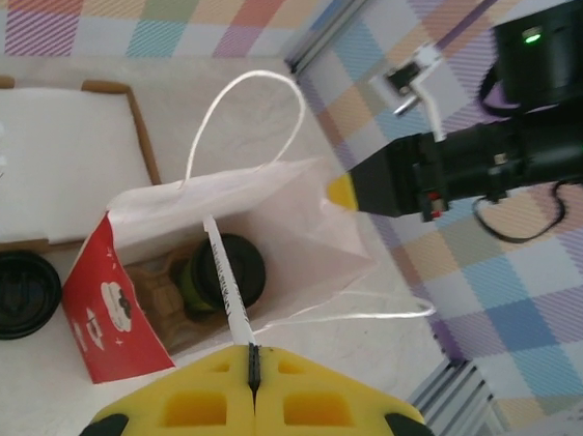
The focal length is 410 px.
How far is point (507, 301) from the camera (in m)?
0.74
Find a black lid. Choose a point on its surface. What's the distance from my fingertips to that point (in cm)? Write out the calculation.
Where the fingertips would meet: pixel (255, 369), depth ≈ 9.3 cm
Black lid: pixel (22, 284), depth ≈ 43.1 cm
Ahead = object depth - fingertip depth = 43.1 - 9.3 = 33.8 cm
Right of the fingertips ≈ -24.6 cm
Down from the fingertips ≈ 3.8 cm
Total distance = √(ahead² + right² + down²) = √(33.8² + (-24.6)² + 3.8²) = 42.0 cm
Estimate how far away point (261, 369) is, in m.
0.08
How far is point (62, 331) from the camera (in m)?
0.45
